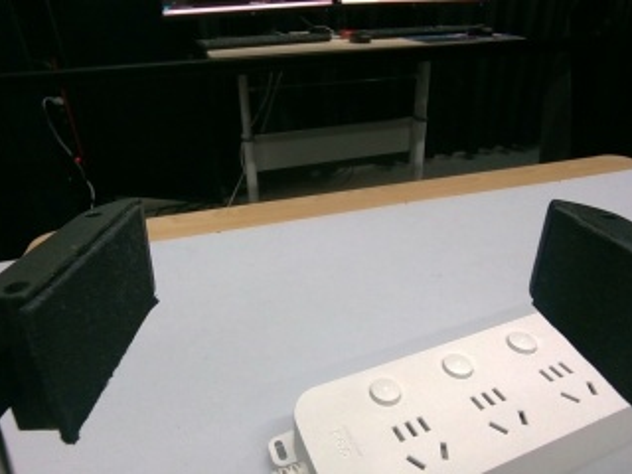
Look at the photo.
What's the additional depth of the spot at column 220, row 390 compared with the power strip at column 473, row 405 (centimetres)?
5.1 cm.
How far into the scene is the spot at column 480, row 206, counting from the camera (centimetres)?
46.5 cm.
Which is nearer to us in this shot, the spot at column 119, row 425 or the spot at column 123, row 56?
The spot at column 119, row 425.
